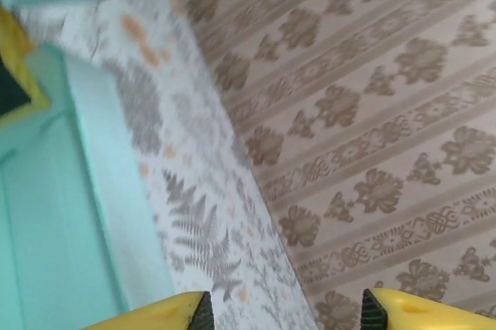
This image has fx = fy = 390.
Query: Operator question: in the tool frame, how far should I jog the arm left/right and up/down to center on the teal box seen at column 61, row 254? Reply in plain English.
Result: To line the gripper up with the teal box seen at column 61, row 254 in its own frame, it should move 11.6 centimetres left and 5.8 centimetres down.
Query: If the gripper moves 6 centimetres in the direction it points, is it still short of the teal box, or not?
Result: Yes.
